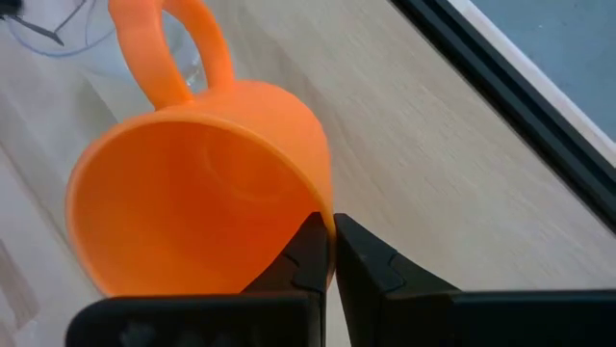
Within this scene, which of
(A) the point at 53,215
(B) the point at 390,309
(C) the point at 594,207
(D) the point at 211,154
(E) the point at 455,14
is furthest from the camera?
(A) the point at 53,215

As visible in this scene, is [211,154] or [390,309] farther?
[211,154]

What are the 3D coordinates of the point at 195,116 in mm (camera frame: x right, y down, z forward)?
(-31, -15, 87)

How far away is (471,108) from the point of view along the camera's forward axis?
189 mm

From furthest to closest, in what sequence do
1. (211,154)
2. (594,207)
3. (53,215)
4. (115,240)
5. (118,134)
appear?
1. (53,215)
2. (594,207)
3. (211,154)
4. (115,240)
5. (118,134)

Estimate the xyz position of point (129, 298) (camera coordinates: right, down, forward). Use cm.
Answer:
(-1.9, 1.4, 3.4)

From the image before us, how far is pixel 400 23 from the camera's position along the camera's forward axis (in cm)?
19.9

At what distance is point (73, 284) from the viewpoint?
0.28 metres

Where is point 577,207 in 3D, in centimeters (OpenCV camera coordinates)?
(15.6, 2.1, 17.9)

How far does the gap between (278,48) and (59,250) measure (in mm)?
270

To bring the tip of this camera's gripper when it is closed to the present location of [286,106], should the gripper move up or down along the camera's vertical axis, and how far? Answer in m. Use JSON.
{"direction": "up", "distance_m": 0.045}

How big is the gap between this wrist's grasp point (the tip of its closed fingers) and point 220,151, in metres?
0.07

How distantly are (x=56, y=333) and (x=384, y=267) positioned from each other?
0.35 meters

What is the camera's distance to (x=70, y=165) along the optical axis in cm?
28.8

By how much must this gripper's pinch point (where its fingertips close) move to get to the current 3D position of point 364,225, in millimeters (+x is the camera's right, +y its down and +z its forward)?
(26, 15, 89)

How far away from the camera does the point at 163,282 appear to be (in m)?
0.12

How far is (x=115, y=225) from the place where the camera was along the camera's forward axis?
0.11 metres

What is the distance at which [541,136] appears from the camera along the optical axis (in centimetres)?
20.7

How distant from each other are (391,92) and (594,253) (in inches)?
5.83

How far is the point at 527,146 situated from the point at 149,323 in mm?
216

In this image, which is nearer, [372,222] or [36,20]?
[372,222]

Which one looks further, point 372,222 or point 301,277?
point 372,222

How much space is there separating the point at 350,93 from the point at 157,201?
0.433ft

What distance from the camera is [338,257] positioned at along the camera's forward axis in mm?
94

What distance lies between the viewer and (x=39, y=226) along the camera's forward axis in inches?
11.42

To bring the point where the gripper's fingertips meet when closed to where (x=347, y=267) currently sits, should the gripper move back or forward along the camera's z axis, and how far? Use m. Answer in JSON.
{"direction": "back", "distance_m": 0.024}

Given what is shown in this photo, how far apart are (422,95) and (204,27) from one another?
0.14 meters
